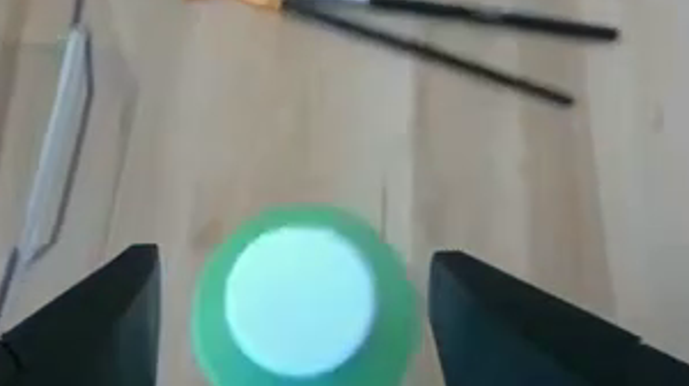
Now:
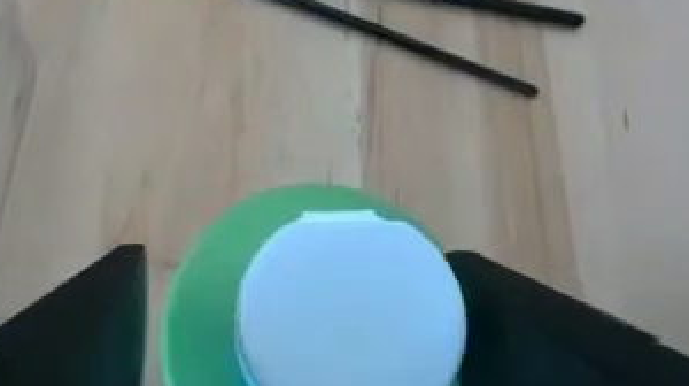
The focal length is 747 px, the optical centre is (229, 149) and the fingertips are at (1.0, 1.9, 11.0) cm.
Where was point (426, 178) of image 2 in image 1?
[469, 179]
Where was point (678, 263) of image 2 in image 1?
out of view
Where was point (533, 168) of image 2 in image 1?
[569, 170]
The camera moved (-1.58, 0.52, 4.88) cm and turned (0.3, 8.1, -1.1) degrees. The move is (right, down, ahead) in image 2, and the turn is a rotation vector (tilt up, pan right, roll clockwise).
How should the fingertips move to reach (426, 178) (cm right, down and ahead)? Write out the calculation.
In image 1: (469, 179)
Lens distortion: small
Corrected for the turn = (469, 179) rotated by (-0.3, -8.1, 1.1) degrees = (356, 185)
Shift in x = 356 - 426 = -70 px
Pixels from centre = 356 - 229 = 127 px
Depth = (focal length × move right - pixels from centre × move ahead) / shift = (747 × (-1.58) - 127 × 4.88) / (-70) = (-1180.26 - 619.76) / (-70) = -1800.02 / (-70) = 25.7 cm
Right of the camera = (x - centre x) × depth / focal length = (426 - 229) × 25.7 / 747 = 6.8 cm
Down from the camera = (y - centre y) × depth / focal length = (178 - 149) × 25.7 / 747 = 1.0 cm
Offset = (right, down, depth) - fingertips = (6.8, 1.0, 25.7) - (1.0, 1.9, 11.0) = (5.8, -0.9, 14.7) cm
Between the fingers? no
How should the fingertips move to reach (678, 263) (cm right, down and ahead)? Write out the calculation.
In image 1: out of view, so can't triangulate
Depth ≈ 25.6 cm
Right of the camera ≈ 15.6 cm
Down from the camera ≈ 3.9 cm
Offset = (right, down, depth) - fingertips = (15.6, 3.9, 25.6) - (1.0, 1.9, 11.0) = (14.6, 2.0, 14.6) cm
Between the fingers? no
